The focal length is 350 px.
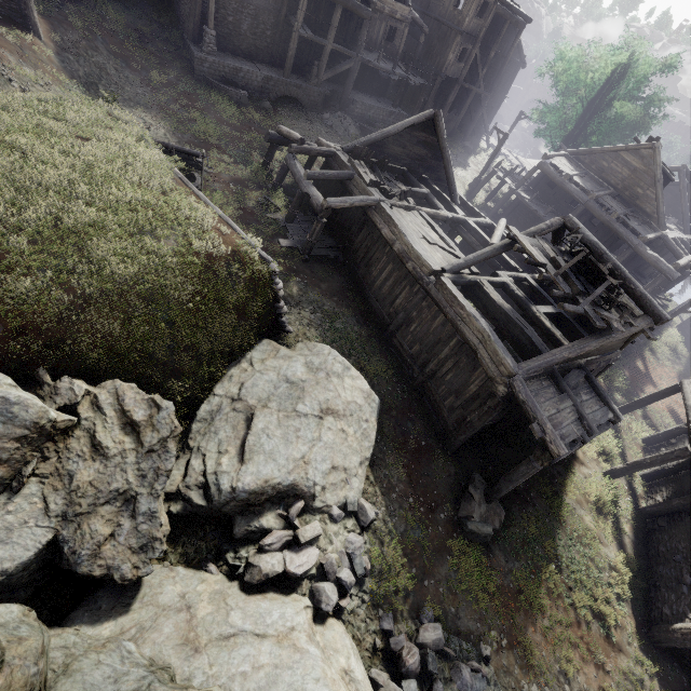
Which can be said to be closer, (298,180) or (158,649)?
(158,649)

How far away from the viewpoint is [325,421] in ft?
32.0

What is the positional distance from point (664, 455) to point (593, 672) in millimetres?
8037

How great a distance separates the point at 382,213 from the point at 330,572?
1280 cm

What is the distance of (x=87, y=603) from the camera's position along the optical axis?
6.22 metres

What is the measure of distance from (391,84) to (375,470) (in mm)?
36611

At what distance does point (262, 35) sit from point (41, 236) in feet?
75.7

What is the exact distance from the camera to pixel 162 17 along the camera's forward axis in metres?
21.5

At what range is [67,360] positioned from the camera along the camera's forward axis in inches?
272

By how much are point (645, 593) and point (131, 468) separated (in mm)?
16847

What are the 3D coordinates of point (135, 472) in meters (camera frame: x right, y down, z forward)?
(-3.98, 2.41, 6.55)

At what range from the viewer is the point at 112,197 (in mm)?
8336

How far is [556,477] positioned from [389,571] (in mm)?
8693

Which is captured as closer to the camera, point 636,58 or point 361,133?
point 361,133

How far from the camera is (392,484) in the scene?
1073 cm

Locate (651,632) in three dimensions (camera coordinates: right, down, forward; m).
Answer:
(9.84, 9.22, 11.11)

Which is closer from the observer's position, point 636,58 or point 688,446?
point 688,446

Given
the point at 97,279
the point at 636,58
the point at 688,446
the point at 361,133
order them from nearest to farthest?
the point at 97,279 < the point at 688,446 < the point at 361,133 < the point at 636,58

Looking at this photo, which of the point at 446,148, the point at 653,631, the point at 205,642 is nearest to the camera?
the point at 205,642

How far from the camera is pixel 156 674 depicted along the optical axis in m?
5.38

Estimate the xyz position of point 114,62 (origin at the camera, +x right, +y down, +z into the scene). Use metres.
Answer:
(-11.67, -14.34, 17.48)

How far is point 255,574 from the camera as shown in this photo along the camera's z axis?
734 centimetres

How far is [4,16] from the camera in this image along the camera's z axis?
44.8 ft
